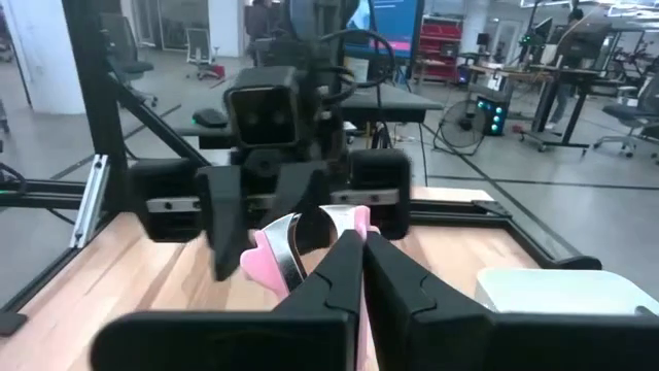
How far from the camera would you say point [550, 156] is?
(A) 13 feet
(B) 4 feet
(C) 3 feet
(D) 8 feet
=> A
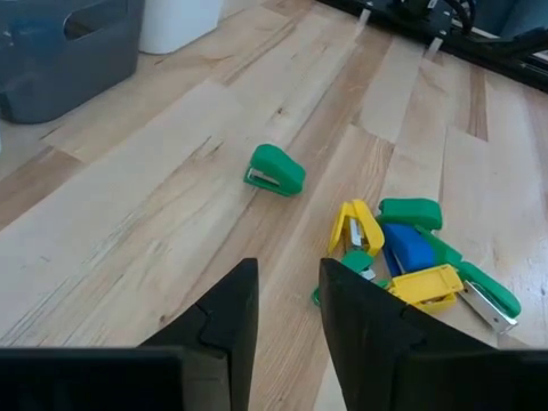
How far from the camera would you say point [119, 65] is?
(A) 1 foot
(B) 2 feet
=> A
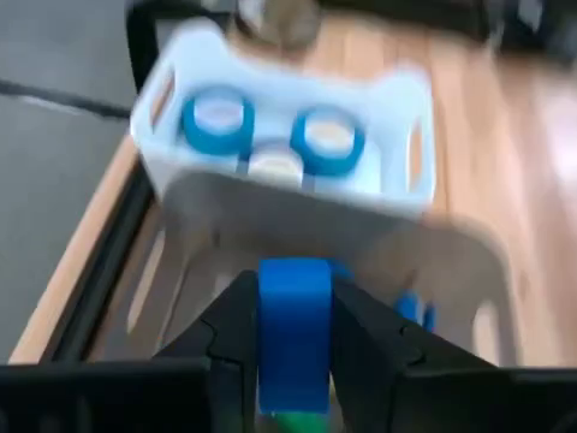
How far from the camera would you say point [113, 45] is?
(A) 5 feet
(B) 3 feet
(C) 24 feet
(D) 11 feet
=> A
